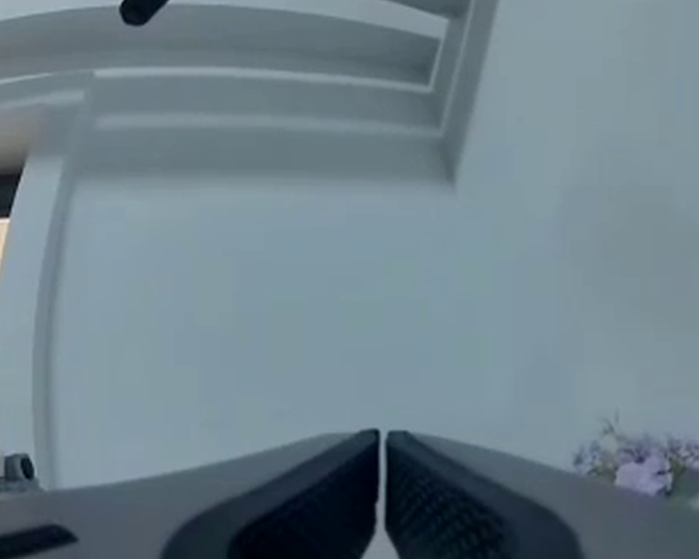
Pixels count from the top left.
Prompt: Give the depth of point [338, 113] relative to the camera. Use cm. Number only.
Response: 87.5

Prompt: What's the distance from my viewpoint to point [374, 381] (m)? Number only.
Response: 0.700

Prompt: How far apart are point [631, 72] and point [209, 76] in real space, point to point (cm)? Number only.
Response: 93.9

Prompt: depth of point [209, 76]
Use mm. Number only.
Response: 816

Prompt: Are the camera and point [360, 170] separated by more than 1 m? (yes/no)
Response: No

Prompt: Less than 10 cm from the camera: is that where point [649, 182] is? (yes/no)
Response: No

